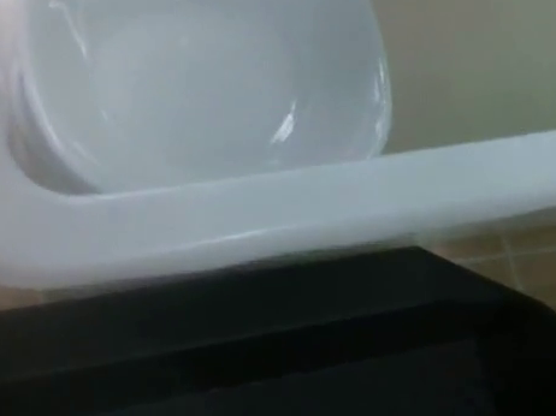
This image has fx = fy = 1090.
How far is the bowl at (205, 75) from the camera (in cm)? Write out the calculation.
Physical size ≈ 13.0 cm
Edges: (18, 56), (375, 22)
Apparent size = √((375 − 18)² + (56 − 22)²) = 359 px
Distance = focal length × physical size / apparent size = 1090 × 13.0 / 359 = 39.5 cm
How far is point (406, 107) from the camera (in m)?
0.505
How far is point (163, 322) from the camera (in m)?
0.389
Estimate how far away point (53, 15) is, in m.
0.360
